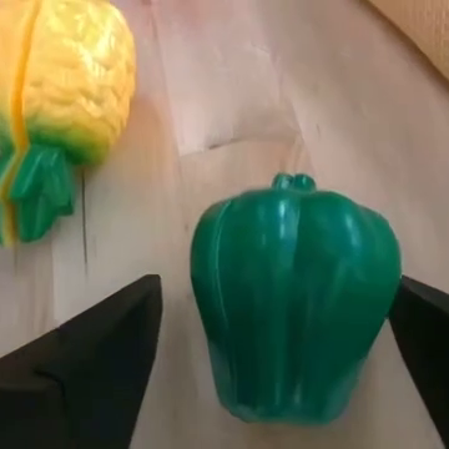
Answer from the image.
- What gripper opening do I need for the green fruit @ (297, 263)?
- 42 millimeters
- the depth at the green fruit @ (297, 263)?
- 80 millimeters
